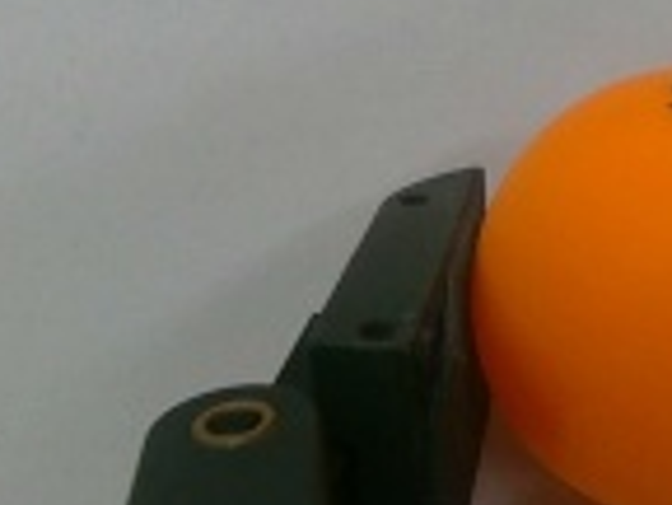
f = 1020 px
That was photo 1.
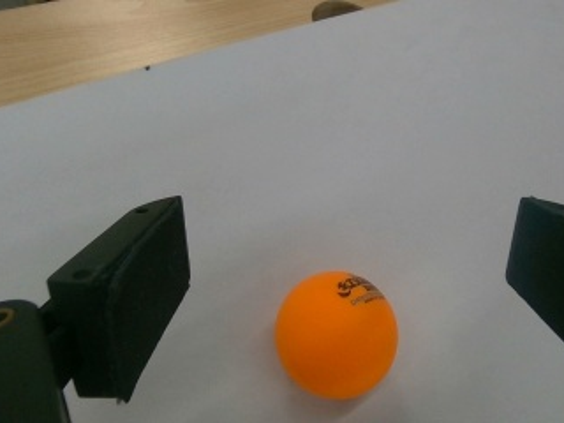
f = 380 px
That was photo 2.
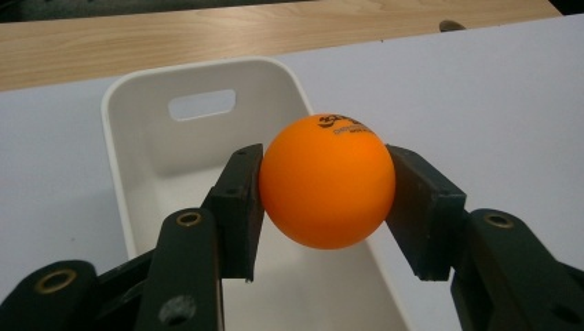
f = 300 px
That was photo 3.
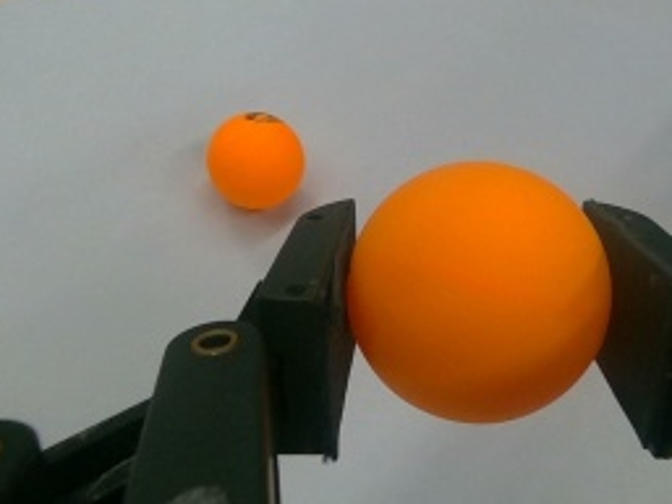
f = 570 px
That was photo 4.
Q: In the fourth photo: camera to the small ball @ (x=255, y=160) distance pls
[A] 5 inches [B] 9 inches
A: [B] 9 inches
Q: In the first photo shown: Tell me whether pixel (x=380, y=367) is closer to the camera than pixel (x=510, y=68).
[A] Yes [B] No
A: [A] Yes
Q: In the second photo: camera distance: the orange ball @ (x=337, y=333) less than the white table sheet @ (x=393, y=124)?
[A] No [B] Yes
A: [B] Yes
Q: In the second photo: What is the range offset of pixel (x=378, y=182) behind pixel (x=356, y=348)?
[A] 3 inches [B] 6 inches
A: [A] 3 inches
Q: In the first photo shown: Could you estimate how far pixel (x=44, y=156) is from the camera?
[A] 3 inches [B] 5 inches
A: [B] 5 inches
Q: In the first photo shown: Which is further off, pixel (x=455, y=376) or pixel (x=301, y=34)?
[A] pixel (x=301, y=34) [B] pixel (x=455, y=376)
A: [A] pixel (x=301, y=34)
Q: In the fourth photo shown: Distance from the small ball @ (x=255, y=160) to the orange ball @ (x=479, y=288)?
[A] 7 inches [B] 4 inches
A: [A] 7 inches
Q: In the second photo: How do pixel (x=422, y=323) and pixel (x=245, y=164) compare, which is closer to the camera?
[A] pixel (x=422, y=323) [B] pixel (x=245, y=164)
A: [A] pixel (x=422, y=323)
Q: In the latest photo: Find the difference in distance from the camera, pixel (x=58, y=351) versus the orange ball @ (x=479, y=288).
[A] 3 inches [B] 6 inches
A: [B] 6 inches
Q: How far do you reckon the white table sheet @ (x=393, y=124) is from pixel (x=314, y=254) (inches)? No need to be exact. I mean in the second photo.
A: 4 inches
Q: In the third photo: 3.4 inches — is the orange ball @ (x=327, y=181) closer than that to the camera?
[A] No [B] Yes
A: [B] Yes
